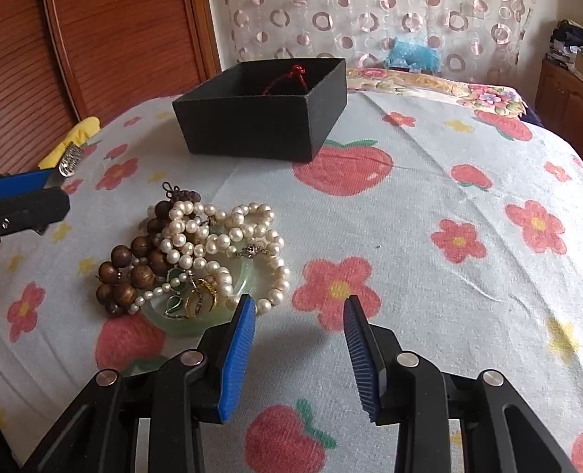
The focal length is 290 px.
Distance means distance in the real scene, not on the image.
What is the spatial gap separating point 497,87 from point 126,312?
1518mm

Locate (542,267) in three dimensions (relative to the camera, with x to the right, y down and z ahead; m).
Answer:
(0.155, 0.020, 0.129)

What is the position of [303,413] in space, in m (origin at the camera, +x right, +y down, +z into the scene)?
(0.004, 0.073, 0.105)

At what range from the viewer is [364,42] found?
65.48 inches

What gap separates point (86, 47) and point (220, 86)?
0.840m

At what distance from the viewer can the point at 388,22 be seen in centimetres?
150.4

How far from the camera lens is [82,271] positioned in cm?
17.5

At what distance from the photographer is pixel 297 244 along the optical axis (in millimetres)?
169

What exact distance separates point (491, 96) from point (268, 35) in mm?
1646

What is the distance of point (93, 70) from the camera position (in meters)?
0.692

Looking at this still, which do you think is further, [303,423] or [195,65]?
[195,65]

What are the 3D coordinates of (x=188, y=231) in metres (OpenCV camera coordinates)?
(-0.058, -0.003, 0.158)

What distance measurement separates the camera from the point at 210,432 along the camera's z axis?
3.99 inches

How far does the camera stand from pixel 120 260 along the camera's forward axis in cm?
15.2

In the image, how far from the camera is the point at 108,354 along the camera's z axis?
12.9 centimetres

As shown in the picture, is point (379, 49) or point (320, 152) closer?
point (320, 152)

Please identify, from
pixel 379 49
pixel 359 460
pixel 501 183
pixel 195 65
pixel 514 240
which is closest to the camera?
pixel 359 460

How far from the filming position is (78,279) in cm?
17.0

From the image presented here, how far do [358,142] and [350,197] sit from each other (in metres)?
0.078

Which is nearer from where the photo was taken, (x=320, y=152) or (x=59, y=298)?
(x=59, y=298)

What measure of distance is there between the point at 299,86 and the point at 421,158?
0.161m

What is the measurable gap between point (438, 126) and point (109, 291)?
0.314m

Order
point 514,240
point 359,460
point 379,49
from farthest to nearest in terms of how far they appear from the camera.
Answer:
point 379,49, point 514,240, point 359,460
